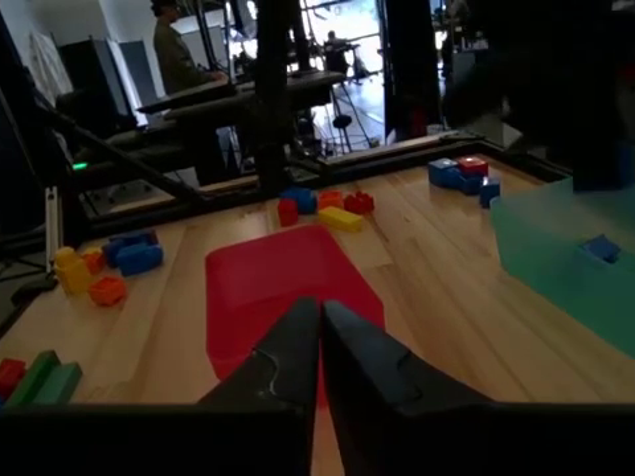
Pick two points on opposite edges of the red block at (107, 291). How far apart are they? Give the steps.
Real span ≈ 4.0 cm
Endpoints: (93, 299), (124, 284)
Apparent span = √((124 - 93)² + (299 - 284)²) = 34 px
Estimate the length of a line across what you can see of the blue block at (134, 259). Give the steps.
Real span ≈ 6.2 cm
Endpoints: (118, 264), (163, 252)
Apparent span = √((163 - 118)² + (264 - 252)²) = 47 px
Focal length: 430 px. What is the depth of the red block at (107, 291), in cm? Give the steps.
Distance = focal length × real span / apparent span = 430 × 4.0 / 34 = 50.6 cm
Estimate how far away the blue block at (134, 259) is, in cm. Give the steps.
Distance = focal length × real span / apparent span = 430 × 6.2 / 47 = 56.7 cm
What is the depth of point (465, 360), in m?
0.33
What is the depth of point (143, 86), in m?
4.07
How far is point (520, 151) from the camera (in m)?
0.66
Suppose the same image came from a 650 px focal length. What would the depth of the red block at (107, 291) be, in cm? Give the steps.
Distance = focal length × real span / apparent span = 650 × 4.0 / 34 = 76.5 cm
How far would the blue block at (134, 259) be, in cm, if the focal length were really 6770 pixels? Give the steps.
Distance = focal length × real span / apparent span = 6770 × 6.2 / 47 = 893.1 cm
